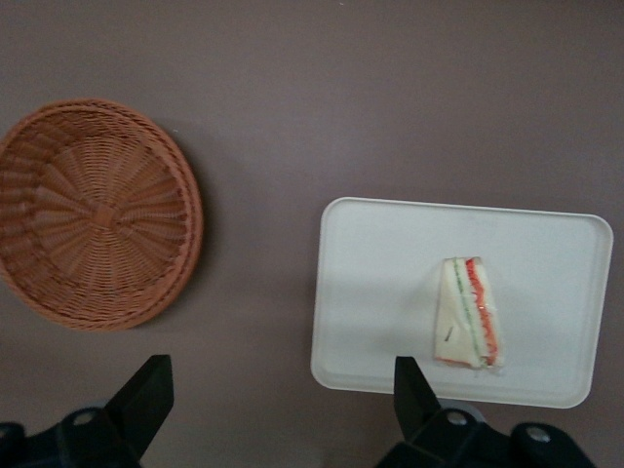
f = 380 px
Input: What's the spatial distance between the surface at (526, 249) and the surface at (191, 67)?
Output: Roughly 50.6 cm.
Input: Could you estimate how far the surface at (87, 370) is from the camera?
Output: Around 55.2 cm.
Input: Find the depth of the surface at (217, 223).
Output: Estimated at 51.8 cm.
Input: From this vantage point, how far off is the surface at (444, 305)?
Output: Somewhere near 50.0 cm.
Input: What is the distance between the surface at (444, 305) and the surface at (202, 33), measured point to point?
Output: I get 48.0 cm.
